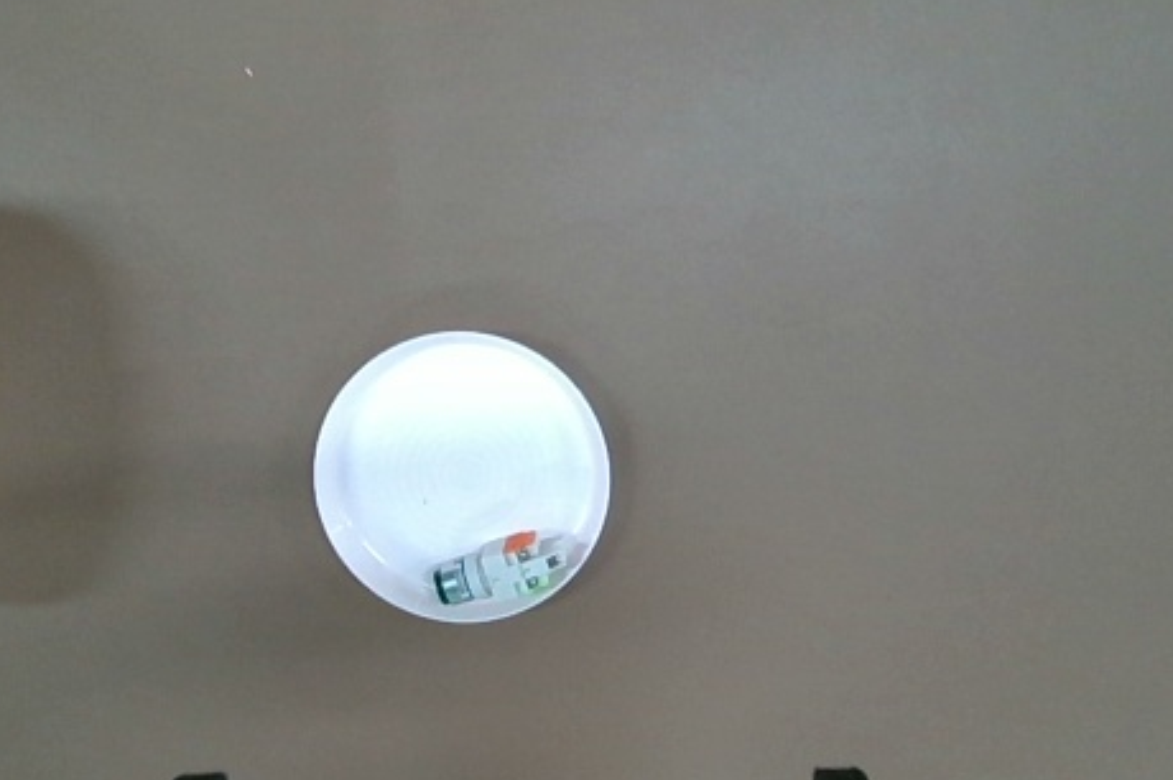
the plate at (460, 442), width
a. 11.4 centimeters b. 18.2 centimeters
b

